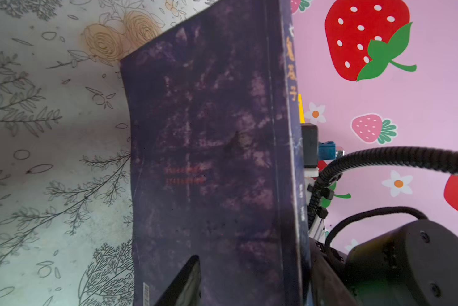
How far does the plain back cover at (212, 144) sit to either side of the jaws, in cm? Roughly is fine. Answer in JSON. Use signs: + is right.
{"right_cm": -2}
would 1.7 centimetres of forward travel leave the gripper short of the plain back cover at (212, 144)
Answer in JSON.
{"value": true}
